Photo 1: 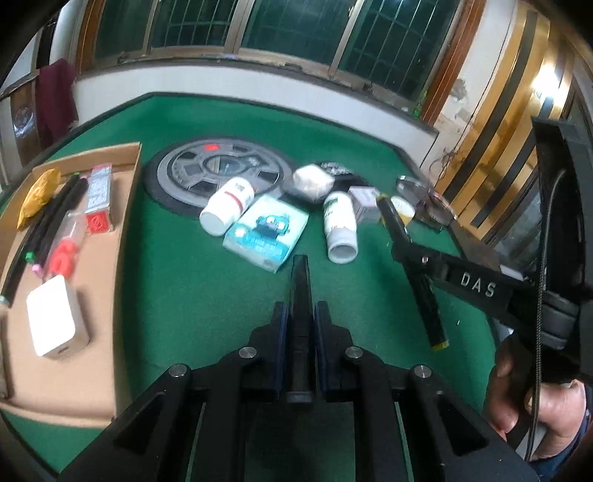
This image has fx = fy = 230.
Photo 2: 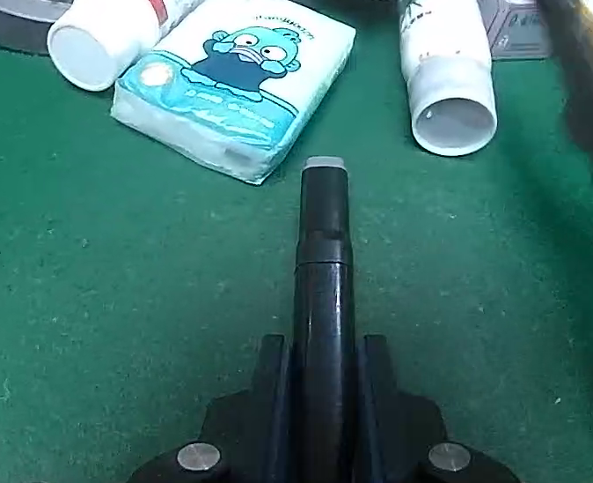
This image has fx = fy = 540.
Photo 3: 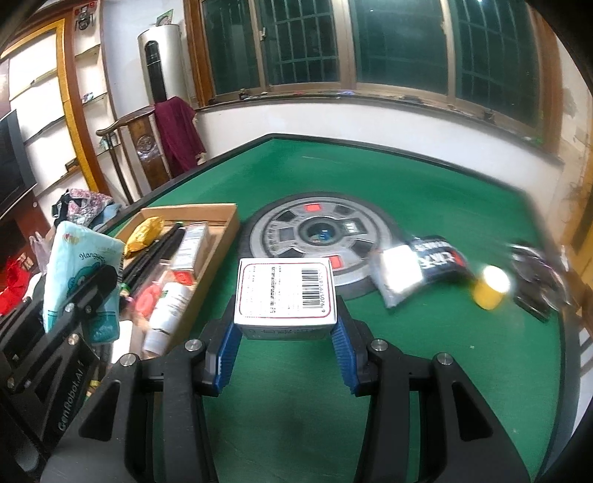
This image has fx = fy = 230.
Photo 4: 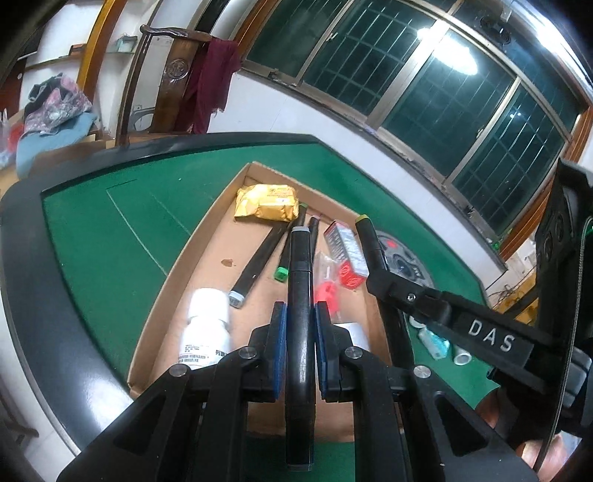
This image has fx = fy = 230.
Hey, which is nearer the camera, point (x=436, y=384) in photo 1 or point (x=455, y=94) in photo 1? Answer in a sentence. Of point (x=436, y=384) in photo 1 and point (x=455, y=94) in photo 1, nearest the camera position is point (x=436, y=384) in photo 1.
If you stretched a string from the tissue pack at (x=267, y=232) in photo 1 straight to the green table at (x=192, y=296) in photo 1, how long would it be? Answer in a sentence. Going straight from the tissue pack at (x=267, y=232) in photo 1 to the green table at (x=192, y=296) in photo 1 covers 8.3 cm.
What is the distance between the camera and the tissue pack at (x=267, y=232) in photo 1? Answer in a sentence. From the lens, the tissue pack at (x=267, y=232) in photo 1 is about 19.6 cm away.
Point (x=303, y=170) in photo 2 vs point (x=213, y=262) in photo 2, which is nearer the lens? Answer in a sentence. Of point (x=303, y=170) in photo 2 and point (x=213, y=262) in photo 2, the lower depth value goes to point (x=213, y=262) in photo 2.
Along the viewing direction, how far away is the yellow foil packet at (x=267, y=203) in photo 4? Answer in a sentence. The camera sees the yellow foil packet at (x=267, y=203) in photo 4 at a depth of 24.0 cm.
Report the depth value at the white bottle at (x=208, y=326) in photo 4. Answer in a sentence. The distance between the lens and the white bottle at (x=208, y=326) in photo 4 is 12.0 cm.
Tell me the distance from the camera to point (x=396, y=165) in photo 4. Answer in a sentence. The distance from the camera to point (x=396, y=165) in photo 4 is 121.8 cm.
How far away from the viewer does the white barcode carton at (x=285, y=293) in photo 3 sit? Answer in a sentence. The z-distance from the camera to the white barcode carton at (x=285, y=293) in photo 3 is 10.1 cm.
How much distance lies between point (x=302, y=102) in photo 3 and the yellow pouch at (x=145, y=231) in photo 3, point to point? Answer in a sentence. Measured in 3D, the distance from point (x=302, y=102) in photo 3 to the yellow pouch at (x=145, y=231) in photo 3 is 130.1 cm.
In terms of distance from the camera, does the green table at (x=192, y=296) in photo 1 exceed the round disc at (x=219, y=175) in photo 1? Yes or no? no
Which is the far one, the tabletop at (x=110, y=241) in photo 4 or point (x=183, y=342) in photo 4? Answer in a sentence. Of the tabletop at (x=110, y=241) in photo 4 and point (x=183, y=342) in photo 4, the one farther from the camera is the tabletop at (x=110, y=241) in photo 4.
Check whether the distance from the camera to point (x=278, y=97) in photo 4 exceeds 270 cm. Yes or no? no
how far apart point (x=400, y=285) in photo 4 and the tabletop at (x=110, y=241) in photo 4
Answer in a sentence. The estimated distance from the tabletop at (x=110, y=241) in photo 4 to point (x=400, y=285) in photo 4 is 22.5 cm.
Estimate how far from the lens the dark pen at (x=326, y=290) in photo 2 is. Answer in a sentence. The dark pen at (x=326, y=290) in photo 2 lies at roughly 12.5 cm from the camera.
